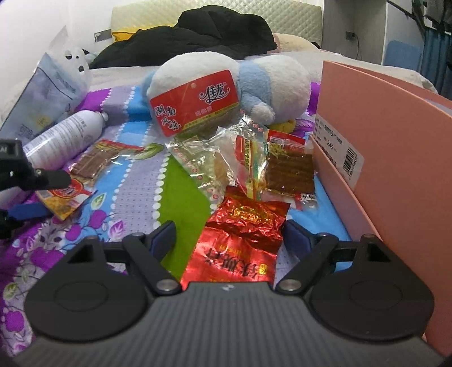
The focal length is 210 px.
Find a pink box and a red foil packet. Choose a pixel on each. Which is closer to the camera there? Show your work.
Pink box: at (395, 158), depth ≈ 9.5 cm
Red foil packet: at (240, 237), depth ≈ 13.9 cm
Depths: 9.5 < 13.9
Answer: pink box
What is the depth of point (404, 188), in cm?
8.8
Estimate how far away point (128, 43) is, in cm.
48.2
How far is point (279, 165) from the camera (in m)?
0.185
